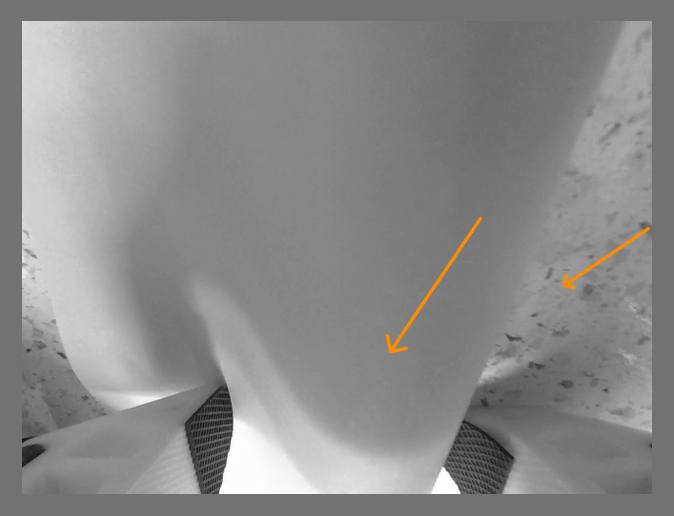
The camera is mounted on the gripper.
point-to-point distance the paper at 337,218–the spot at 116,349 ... 0.066 m
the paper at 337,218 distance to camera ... 0.063 m
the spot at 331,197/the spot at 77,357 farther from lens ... The spot at 77,357
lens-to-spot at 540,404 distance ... 0.078 m
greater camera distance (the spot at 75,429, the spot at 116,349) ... The spot at 116,349
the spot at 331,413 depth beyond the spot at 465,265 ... 0.025 m
